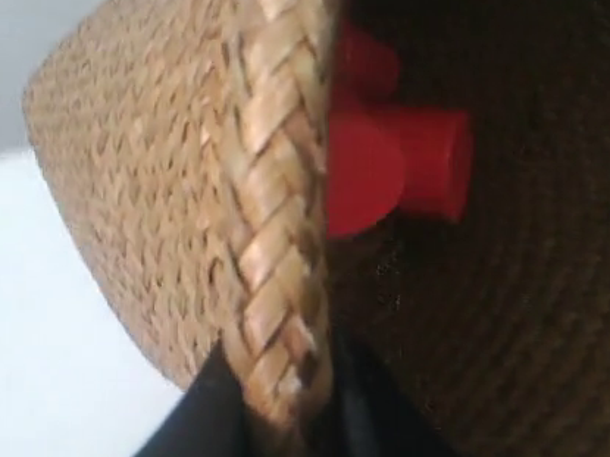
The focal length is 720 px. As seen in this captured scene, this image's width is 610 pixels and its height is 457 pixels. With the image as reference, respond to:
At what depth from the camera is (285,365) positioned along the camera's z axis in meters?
0.085

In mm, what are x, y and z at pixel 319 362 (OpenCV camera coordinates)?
(2, 16, 87)

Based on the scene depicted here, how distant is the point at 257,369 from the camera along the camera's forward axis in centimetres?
8.5

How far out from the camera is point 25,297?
0.521 meters

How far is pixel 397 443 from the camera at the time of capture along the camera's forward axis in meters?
0.085

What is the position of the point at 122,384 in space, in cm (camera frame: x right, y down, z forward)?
(-11.6, 9.9, 46.3)

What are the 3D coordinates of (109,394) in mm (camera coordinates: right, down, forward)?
(-122, 103, 455)

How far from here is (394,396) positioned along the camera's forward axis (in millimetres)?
96

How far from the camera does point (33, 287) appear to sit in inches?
20.87

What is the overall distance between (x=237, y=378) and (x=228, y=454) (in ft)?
0.055

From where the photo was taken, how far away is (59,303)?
0.519 metres

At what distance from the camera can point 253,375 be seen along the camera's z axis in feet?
0.281

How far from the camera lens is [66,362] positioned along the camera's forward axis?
1.557 feet
